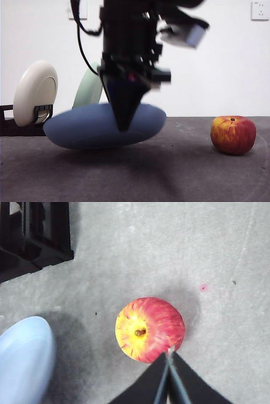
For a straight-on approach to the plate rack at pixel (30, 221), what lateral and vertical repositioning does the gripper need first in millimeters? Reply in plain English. 184 mm to the left and 49 mm up.
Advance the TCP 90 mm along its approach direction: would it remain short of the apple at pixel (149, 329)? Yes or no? yes
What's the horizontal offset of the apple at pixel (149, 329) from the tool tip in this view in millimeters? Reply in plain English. 21 mm to the left, approximately.
